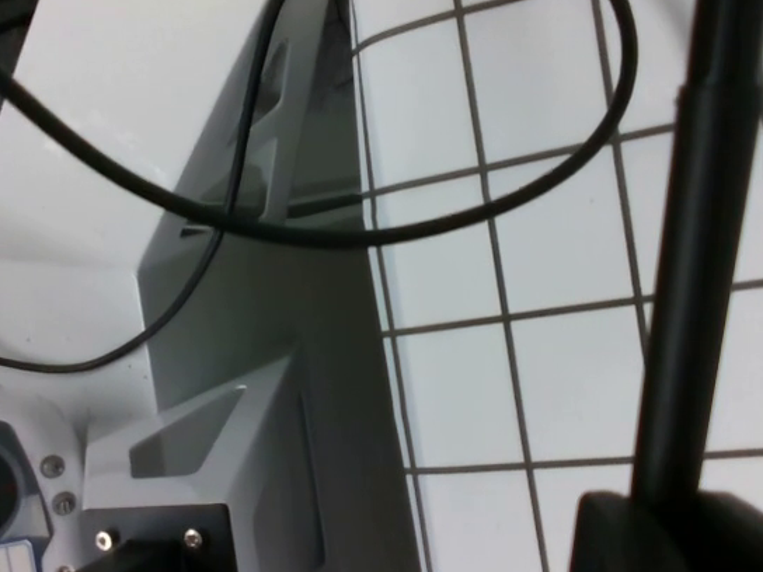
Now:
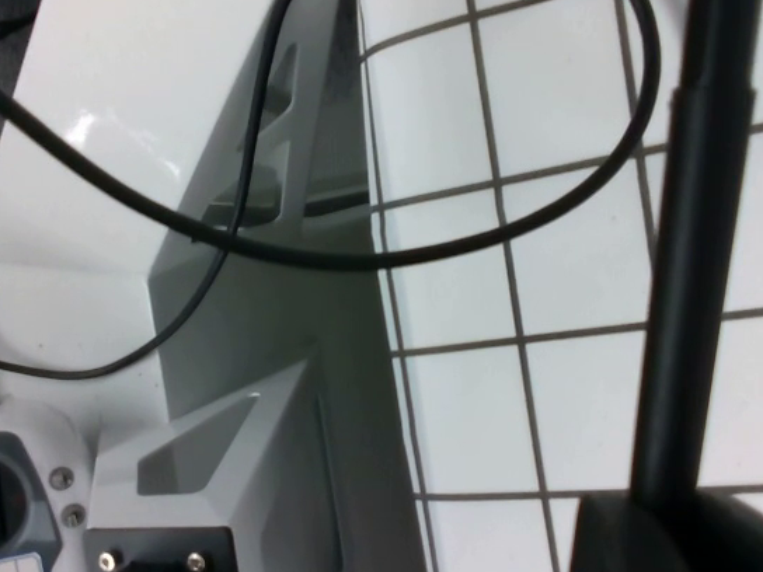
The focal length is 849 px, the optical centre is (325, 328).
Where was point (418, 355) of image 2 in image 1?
[408, 334]
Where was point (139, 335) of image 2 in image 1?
[128, 329]
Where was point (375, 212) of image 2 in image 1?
[366, 198]
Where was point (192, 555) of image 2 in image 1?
[189, 532]
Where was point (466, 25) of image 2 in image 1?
[453, 21]
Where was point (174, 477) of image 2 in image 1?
[163, 467]
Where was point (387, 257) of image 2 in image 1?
[379, 234]
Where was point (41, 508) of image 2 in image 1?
[32, 495]
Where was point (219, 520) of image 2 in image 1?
[215, 498]
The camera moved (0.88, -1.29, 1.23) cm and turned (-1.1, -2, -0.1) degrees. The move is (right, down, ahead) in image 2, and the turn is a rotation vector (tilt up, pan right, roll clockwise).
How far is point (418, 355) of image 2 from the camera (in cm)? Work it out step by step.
In image 1: (408, 334)
Lens distortion: small
Corrected for the turn = (408, 334) rotated by (1.1, 2, 0.1) degrees = (438, 318)
Parallax in y = 318 - 355 = -37 px
Pixels from centre = 318 - 328 = -10 px
Depth = (focal length * move down - pixels from centre * move ahead) / parallax = (849 * (-1.29) - (-10) * 1.23) / (-37) = (-1095.21 - (-12.3)) / (-37) = -1082.91 / (-37) = 29.3 cm
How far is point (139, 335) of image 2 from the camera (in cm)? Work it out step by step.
In image 1: (128, 329)
Lens distortion: small
Corrected for the turn = (128, 329) rotated by (1.1, 2, 0.1) degrees = (159, 312)
Parallax in y = 312 - 335 = -23 px
Pixels from centre = 312 - 328 = -16 px
Depth = (focal length * move down - pixels from centre * move ahead) / parallax = (849 * (-1.29) - (-16) * 1.23) / (-23) = (-1095.21 - (-19.68)) / (-23) = -1075.53 / (-23) = 46.8 cm
